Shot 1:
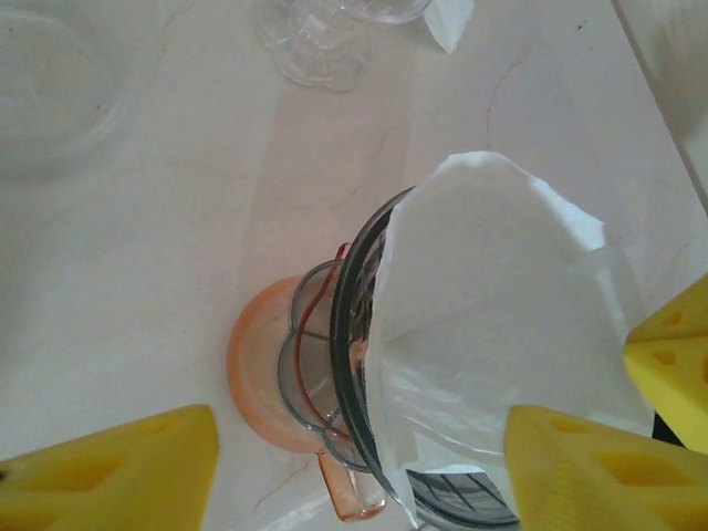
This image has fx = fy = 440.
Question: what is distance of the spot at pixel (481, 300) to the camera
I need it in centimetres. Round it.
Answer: 14

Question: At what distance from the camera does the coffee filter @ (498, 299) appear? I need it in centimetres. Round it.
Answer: 14

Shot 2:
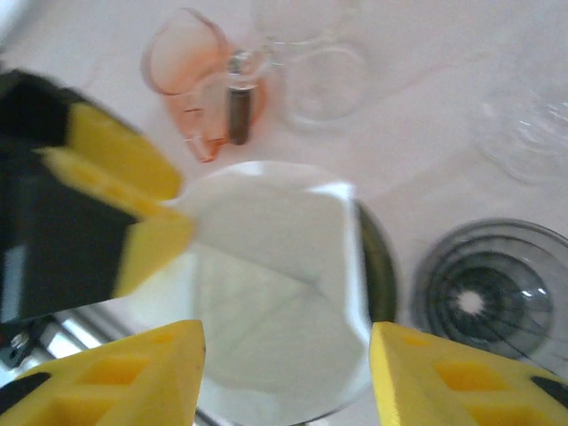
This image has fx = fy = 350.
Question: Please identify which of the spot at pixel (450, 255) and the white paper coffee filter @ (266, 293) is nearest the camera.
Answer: white paper coffee filter @ (266, 293)

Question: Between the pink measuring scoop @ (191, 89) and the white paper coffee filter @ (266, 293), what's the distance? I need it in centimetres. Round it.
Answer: 29

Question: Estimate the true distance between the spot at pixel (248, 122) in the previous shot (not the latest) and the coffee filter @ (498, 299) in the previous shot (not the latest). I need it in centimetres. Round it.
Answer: 22

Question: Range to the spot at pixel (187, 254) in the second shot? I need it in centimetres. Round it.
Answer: 16

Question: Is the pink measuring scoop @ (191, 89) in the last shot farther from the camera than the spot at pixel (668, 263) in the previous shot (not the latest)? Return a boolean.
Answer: false

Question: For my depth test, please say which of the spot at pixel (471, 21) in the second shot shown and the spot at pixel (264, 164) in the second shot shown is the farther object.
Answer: spot at pixel (471, 21) in the second shot shown

